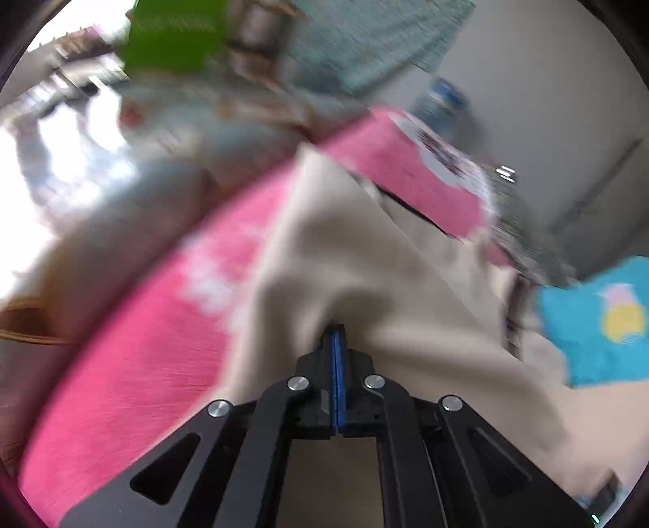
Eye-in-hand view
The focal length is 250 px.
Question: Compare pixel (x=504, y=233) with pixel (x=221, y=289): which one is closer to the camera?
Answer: Pixel (x=221, y=289)

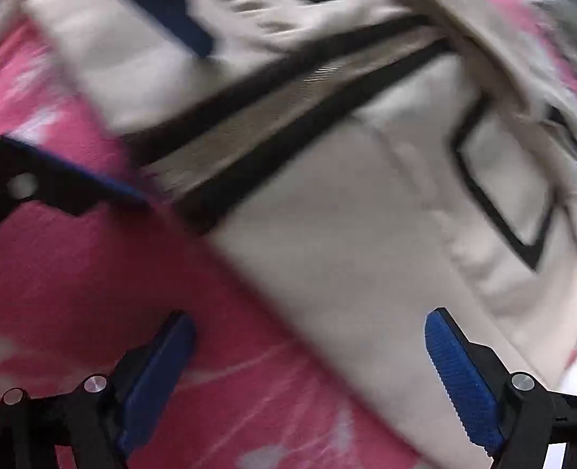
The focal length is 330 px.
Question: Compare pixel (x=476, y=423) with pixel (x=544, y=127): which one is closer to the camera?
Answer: Pixel (x=476, y=423)

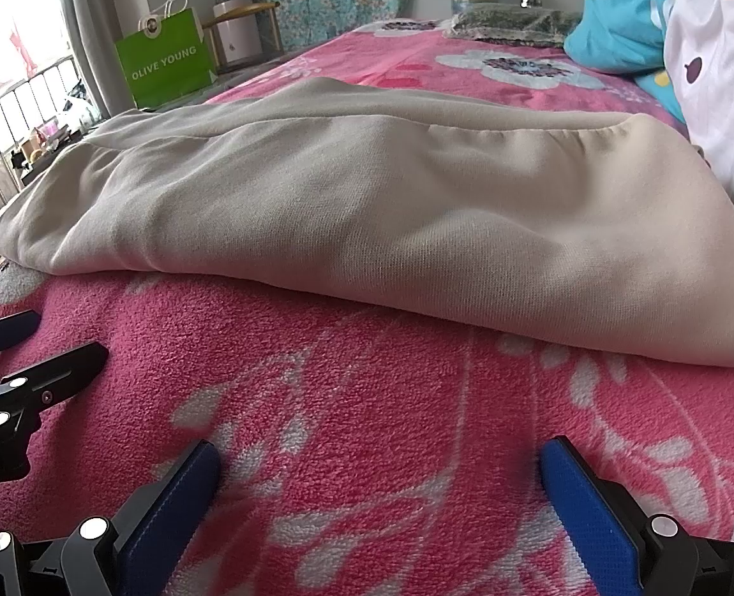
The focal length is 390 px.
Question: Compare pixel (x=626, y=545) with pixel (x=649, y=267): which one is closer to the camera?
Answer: Pixel (x=626, y=545)

